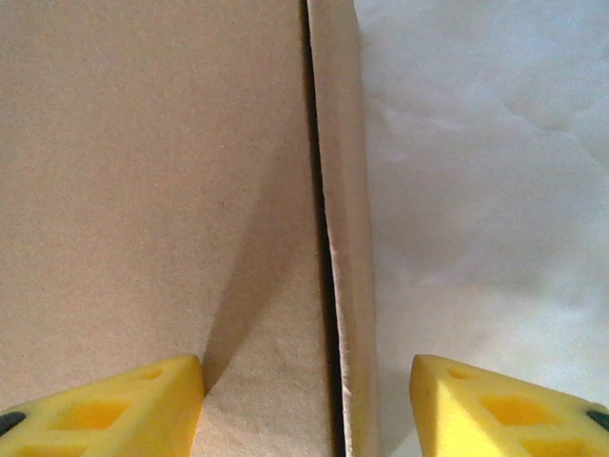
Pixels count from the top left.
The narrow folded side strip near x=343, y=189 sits 0.079 m from the camera.
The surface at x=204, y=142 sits 0.086 m from the camera.
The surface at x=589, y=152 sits 0.104 m from the camera.
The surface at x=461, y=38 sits 0.110 m from the camera.
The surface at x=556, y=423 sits 0.062 m from the camera.
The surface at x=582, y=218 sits 0.106 m from the camera.
